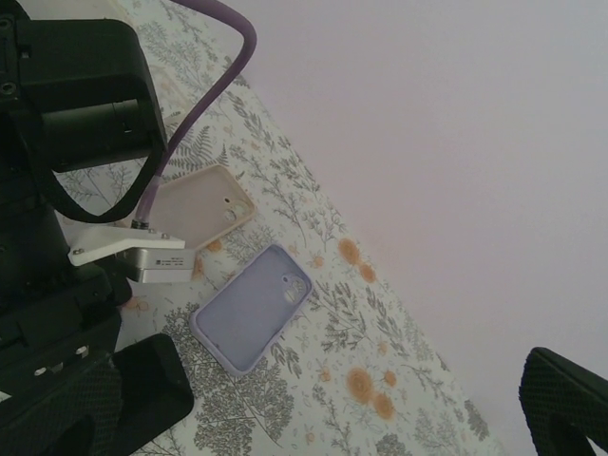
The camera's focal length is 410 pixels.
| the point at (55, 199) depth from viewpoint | 0.220 metres |
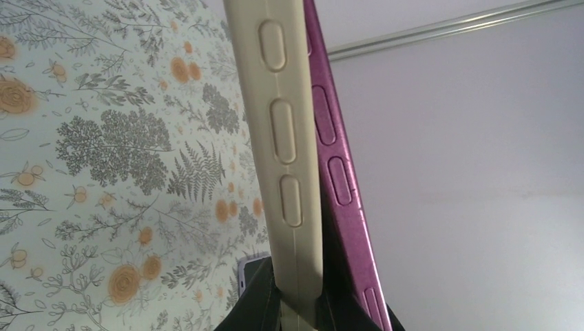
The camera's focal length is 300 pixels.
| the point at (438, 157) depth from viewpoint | 0.742 metres |
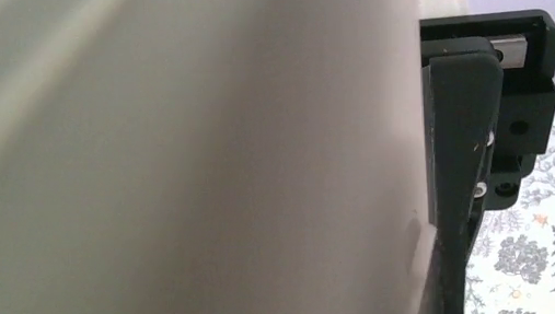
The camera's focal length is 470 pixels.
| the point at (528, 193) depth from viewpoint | 0.546 metres |
